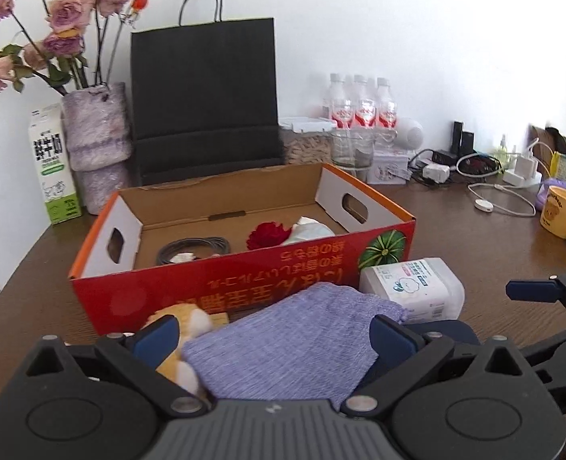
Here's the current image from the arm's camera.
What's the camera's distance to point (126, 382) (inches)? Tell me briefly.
Depth: 2.6 inches.

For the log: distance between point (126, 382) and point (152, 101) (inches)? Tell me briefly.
About 19.4 inches.

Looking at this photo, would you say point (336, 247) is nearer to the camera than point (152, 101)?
yep

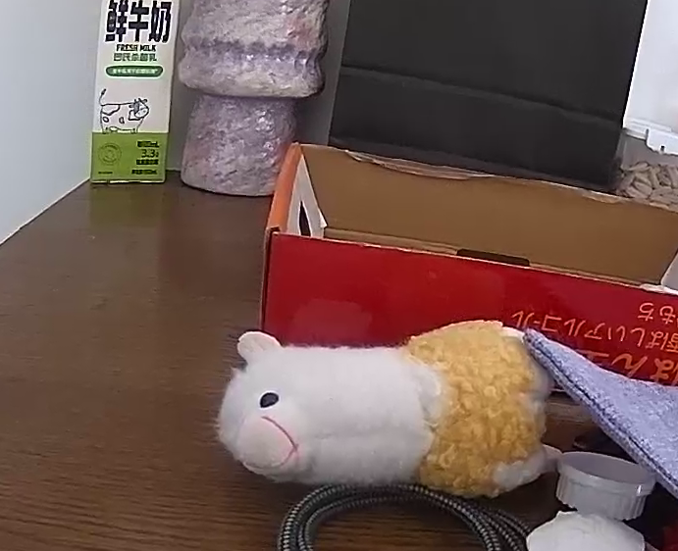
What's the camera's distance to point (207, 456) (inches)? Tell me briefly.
Depth: 11.2 inches.

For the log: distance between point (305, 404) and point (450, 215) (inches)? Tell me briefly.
About 13.5 inches.

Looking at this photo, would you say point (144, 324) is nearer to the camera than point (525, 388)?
nope

